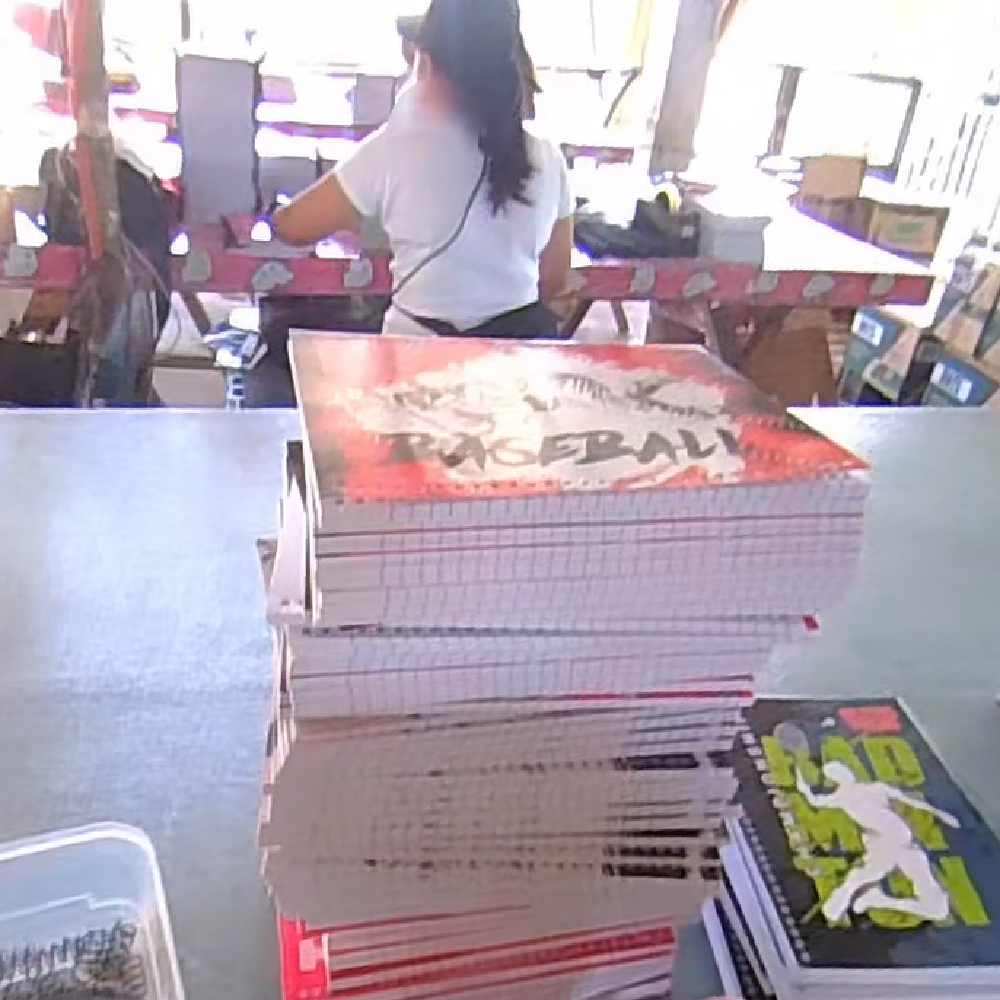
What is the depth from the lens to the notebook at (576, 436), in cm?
37.9
